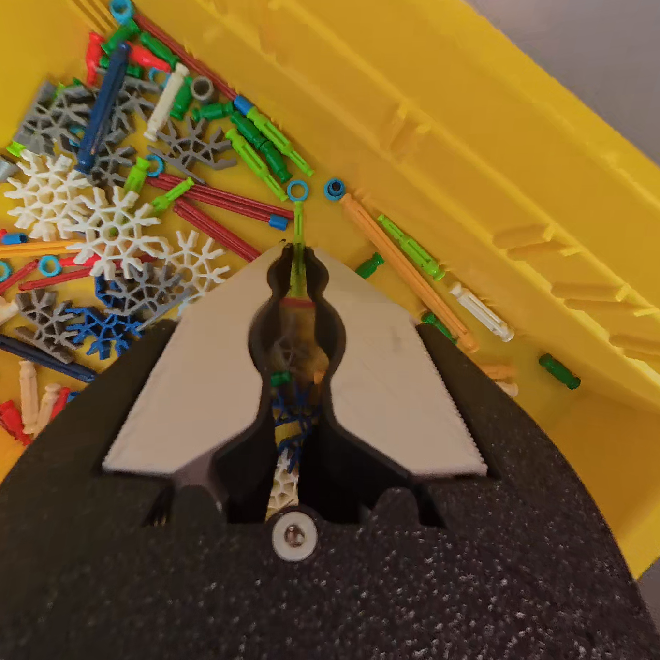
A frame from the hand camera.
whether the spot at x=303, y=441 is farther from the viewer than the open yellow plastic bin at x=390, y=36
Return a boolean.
true
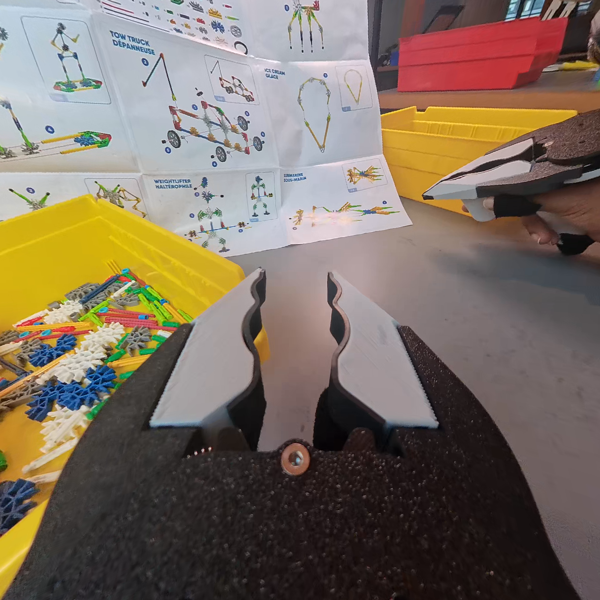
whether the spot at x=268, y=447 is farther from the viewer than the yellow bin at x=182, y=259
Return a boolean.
false
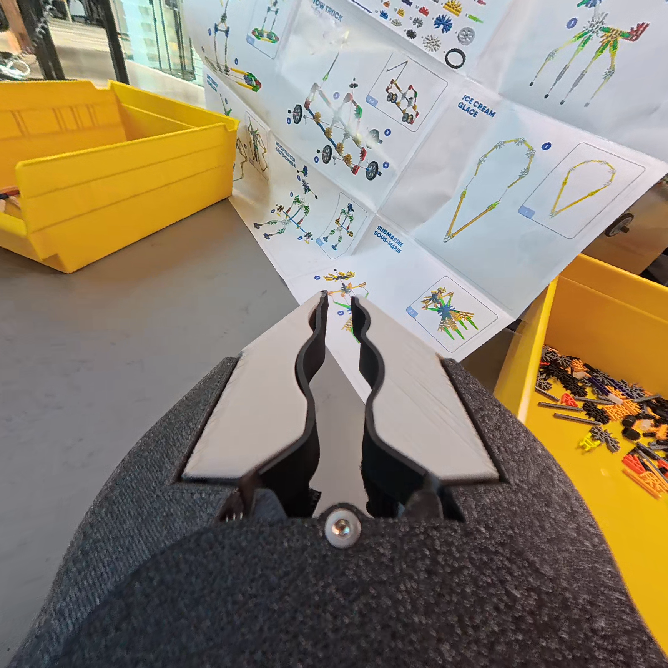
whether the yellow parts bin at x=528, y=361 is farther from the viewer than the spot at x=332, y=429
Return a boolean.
false
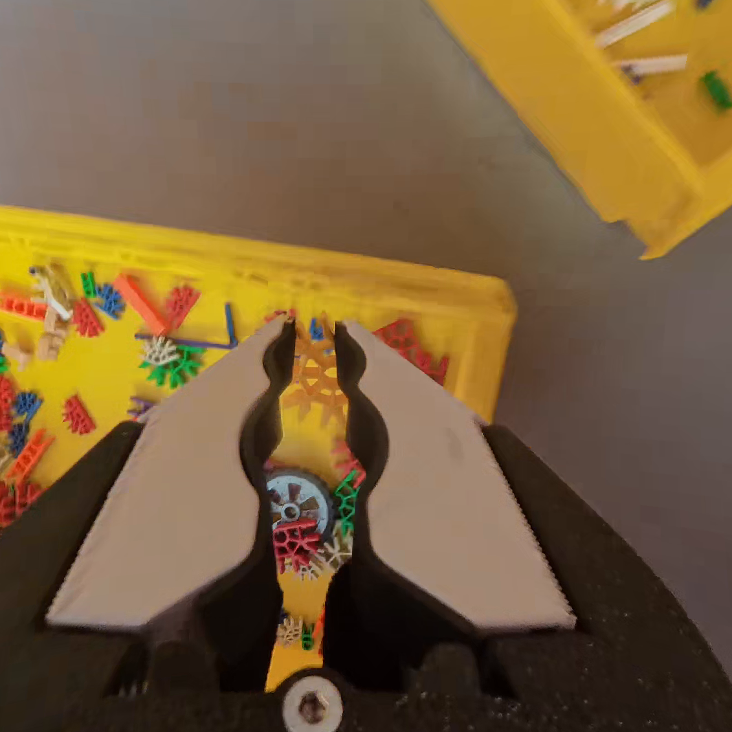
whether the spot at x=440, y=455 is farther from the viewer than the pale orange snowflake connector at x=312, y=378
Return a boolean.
false
